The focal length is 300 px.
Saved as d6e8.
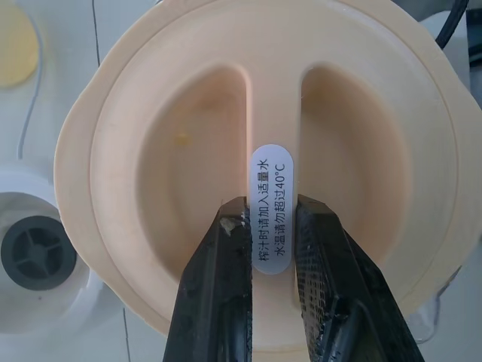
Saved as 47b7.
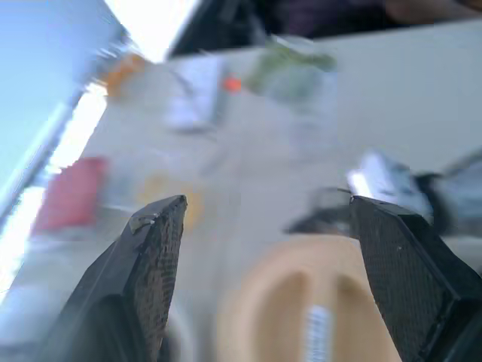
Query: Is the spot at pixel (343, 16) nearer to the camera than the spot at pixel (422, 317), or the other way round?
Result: spot at pixel (422, 317)
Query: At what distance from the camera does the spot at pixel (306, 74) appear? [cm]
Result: 52.2
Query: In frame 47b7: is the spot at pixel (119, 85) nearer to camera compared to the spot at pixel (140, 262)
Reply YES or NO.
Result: NO
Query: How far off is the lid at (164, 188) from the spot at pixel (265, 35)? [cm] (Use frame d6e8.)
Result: 6.1
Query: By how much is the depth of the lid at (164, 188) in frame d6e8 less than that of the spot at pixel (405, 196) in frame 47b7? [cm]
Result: 13.2
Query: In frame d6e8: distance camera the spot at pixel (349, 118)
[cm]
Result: 10.5
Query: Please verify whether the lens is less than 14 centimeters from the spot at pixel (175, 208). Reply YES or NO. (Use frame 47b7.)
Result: YES
